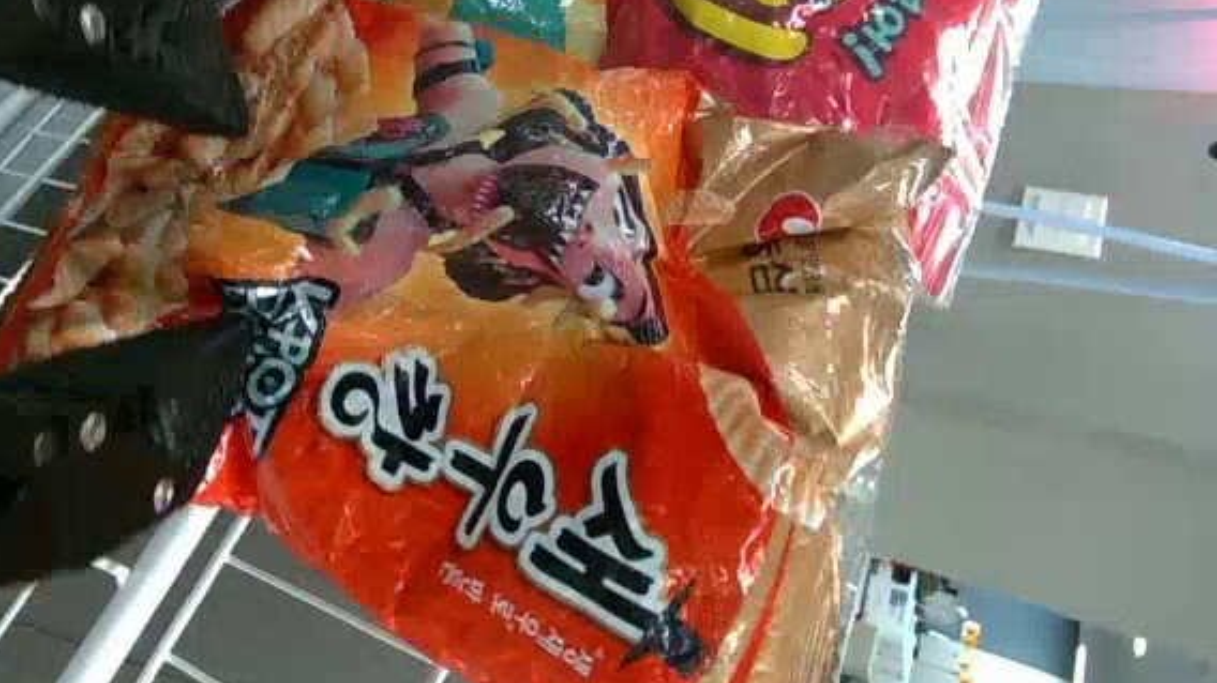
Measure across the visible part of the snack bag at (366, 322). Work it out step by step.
Real size ≈ 18.9 cm
Endpoints: (57, 227), (849, 472)
Size in pixels = √((849 - 57)² + (472 - 227)²) = 829 px
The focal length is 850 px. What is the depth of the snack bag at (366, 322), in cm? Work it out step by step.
Depth = focal length × real size / size in pixels = 850 × 18.9 / 829 = 19.4 cm
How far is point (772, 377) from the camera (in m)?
0.167
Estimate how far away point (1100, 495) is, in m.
1.218
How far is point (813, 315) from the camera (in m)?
0.178
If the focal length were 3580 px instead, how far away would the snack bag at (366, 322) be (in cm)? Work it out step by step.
Depth = focal length × real size / size in pixels = 3580 × 18.9 / 829 = 81.6 cm
